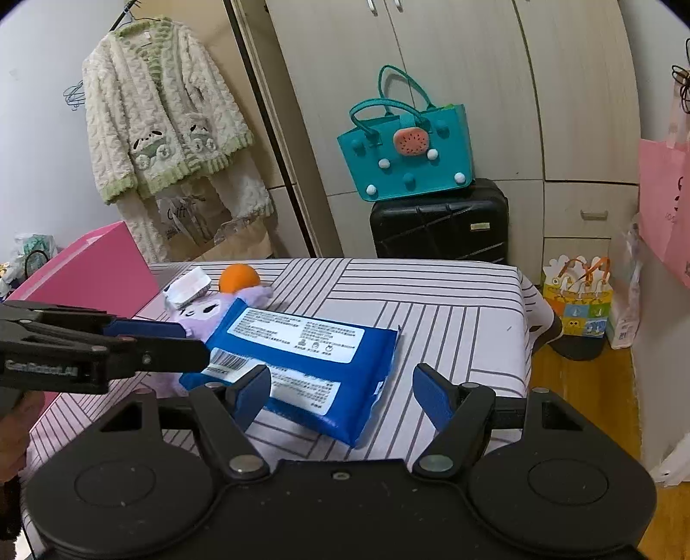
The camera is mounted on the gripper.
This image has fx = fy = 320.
i need the depth for the spot at pixel (x=298, y=170)
Report lengths in millimetres. ~1162 mm
Does the camera see the spot at pixel (x=430, y=30) from a shorter distance than the spot at pixel (x=215, y=356)? no
Checking: how far is the spot at pixel (x=436, y=233) from the spot at pixel (x=545, y=394), in millimetres? ~709 mm
